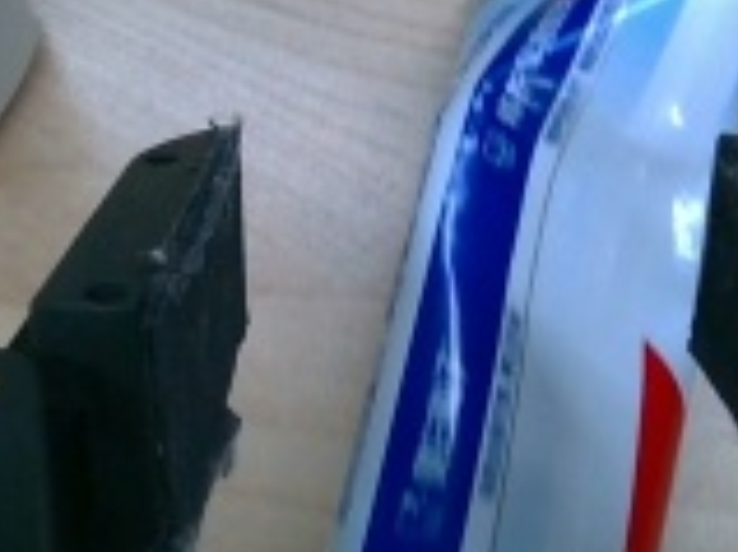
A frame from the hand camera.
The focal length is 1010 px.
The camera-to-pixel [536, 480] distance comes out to 12.1 cm.
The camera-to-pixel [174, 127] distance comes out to 16.7 cm.
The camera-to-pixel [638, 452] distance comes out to 12.9 cm.
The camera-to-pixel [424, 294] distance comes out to 12.5 cm.
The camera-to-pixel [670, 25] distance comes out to 13.5 cm.
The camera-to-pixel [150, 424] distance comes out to 7.5 cm.
